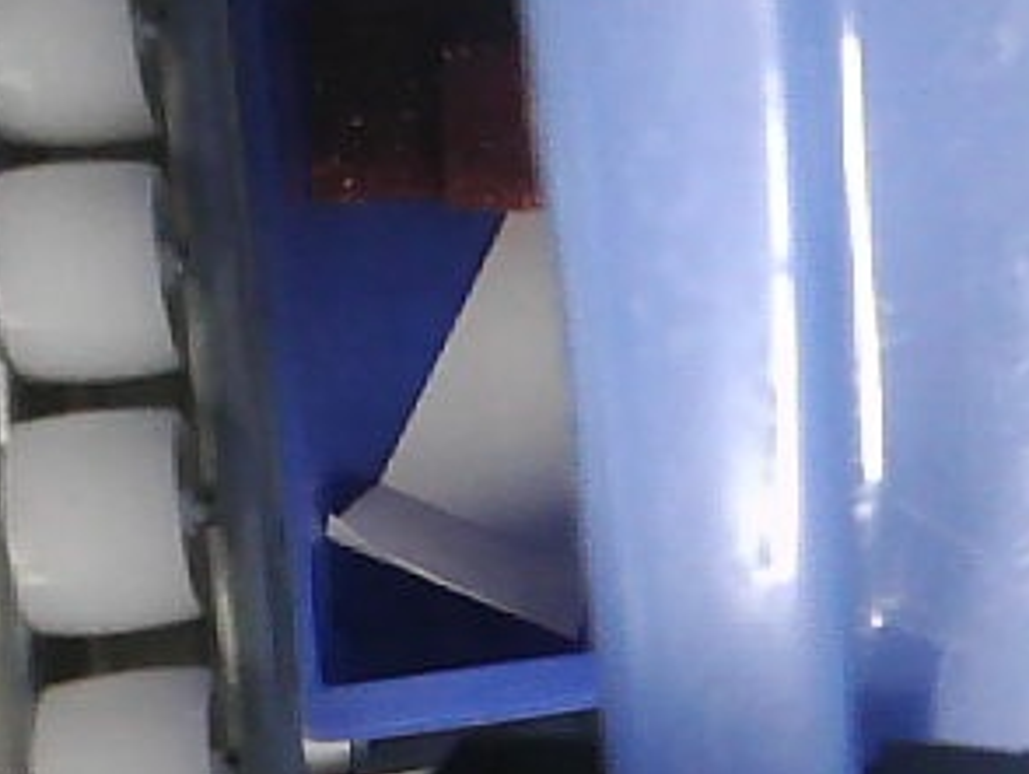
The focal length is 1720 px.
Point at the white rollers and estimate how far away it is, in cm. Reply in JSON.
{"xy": [82, 506], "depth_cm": 24.4}
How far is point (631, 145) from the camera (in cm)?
8.6
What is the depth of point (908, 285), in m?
0.129
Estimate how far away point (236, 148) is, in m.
0.254
